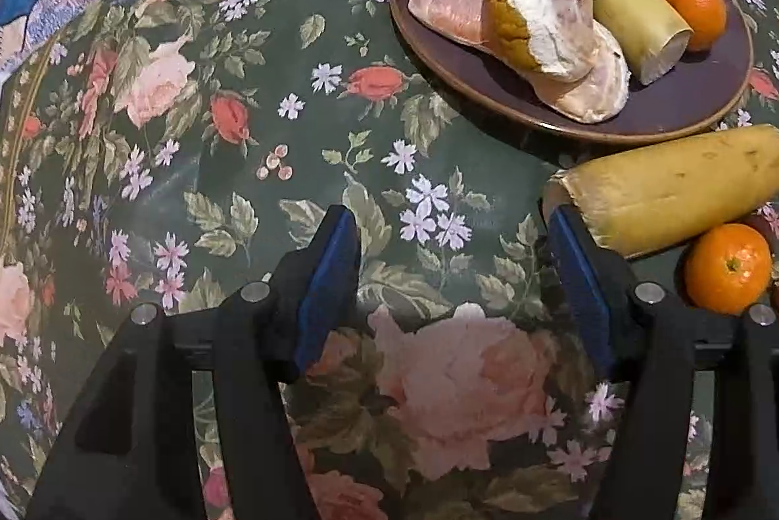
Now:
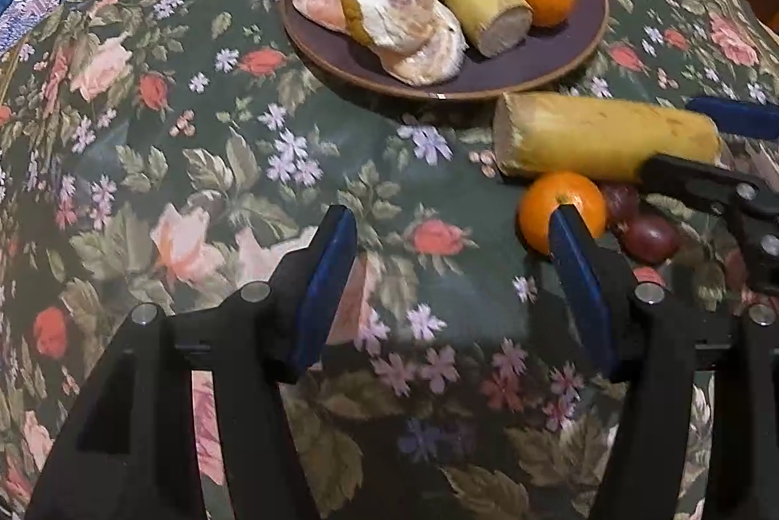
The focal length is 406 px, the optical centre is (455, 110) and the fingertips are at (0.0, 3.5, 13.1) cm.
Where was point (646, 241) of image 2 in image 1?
out of view
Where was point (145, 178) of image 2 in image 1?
[228, 236]
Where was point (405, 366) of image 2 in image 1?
[583, 452]
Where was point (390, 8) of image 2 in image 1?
[560, 26]
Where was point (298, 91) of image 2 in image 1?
[429, 122]
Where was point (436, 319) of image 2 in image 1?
[614, 397]
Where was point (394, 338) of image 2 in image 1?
[572, 424]
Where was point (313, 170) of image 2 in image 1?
[459, 229]
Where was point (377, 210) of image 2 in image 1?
[542, 277]
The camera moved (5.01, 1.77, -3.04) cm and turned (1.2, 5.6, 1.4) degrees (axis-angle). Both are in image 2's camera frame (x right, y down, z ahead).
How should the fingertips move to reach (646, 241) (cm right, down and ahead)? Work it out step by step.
Match in image 1: out of view, so can't triangulate
Estimated depth ≈ 14.4 cm
Right of the camera ≈ 7.7 cm
Down from the camera ≈ 5.3 cm
From the fingertips = (right, down, depth) − fingertips = (7.7, 5.3, 14.4) − (0.0, 3.5, 13.1) = (7.7, 1.8, 1.3) cm
Between the fingers? no
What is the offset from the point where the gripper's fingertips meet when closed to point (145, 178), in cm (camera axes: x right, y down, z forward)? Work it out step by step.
Match in image 1: (228, 236)
Lens distortion: large, but it mostly cancels out here
With the camera's turn undone = (228, 236) rotated by (-1.2, -5.6, -1.4) degrees = (174, 260)
Parallax in y = 260 − 178 = 82 px
Pixels from centre = 260 − 110 = 150 px
Depth = (focal length × move down − pixels from centre × move ahead) ÷ parallax = (406 × 1.77 − 150 × (-3.04)) ÷ 82 = (718.62 − (-456)) ÷ 82 = 1174.62 ÷ 82 = 14.3 cm
Right of the camera ≈ -14.1 cm
Down from the camera ≈ 3.1 cm
From the fingertips = (right, down, depth) − fingertips = (-14.1, 3.1, 14.3) − (0.0, 3.5, 13.1) = (-14.1, -0.4, 1.2) cm
Between the fingers? no
